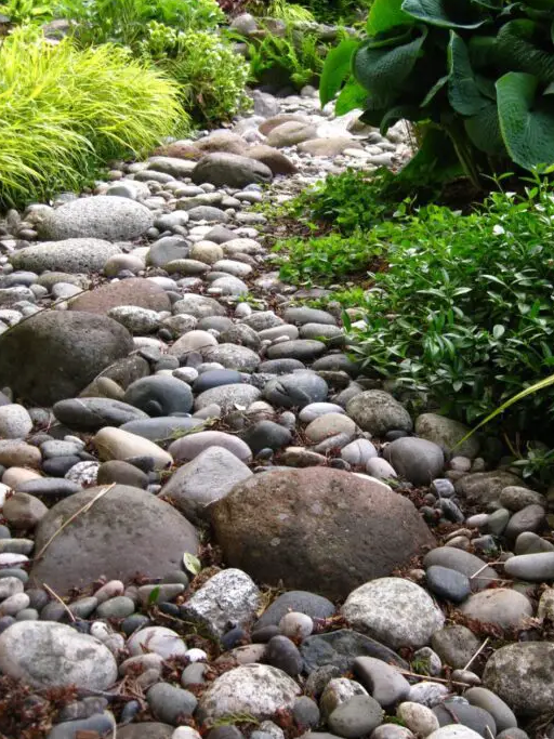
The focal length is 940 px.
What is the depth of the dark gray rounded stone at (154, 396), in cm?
264.8
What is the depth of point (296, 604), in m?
1.822
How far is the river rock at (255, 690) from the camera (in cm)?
154.8
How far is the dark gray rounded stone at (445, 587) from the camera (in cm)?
192.7
